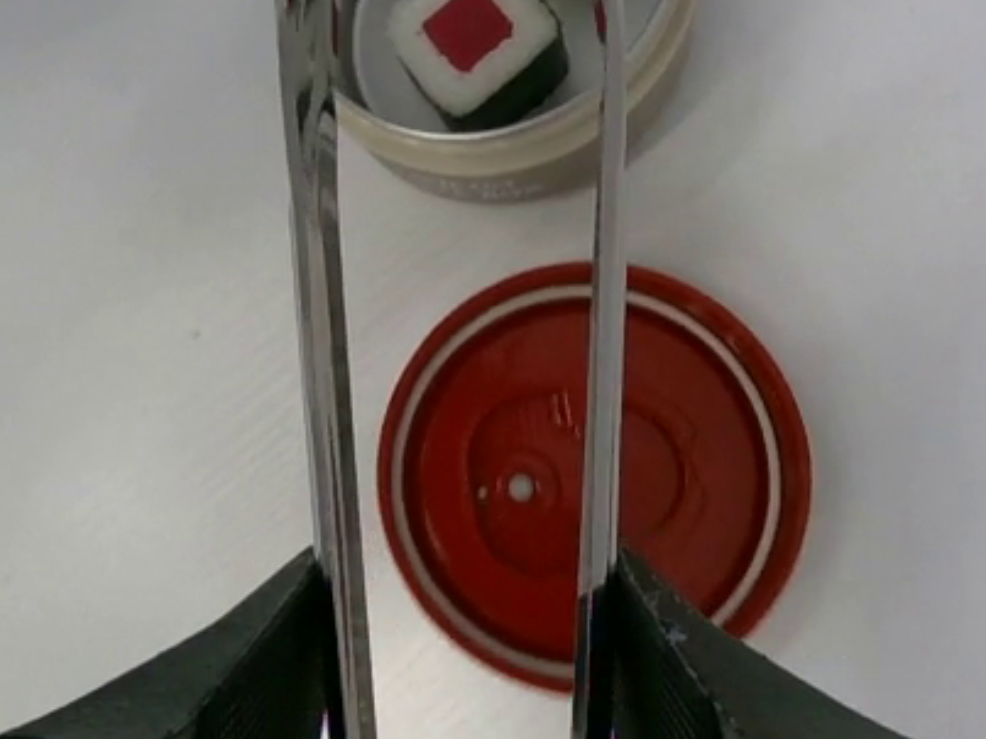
From the tips of the fingers, how far forward along the approach axis is the red lid at x=480, y=436? Tell me briefly. 90mm.
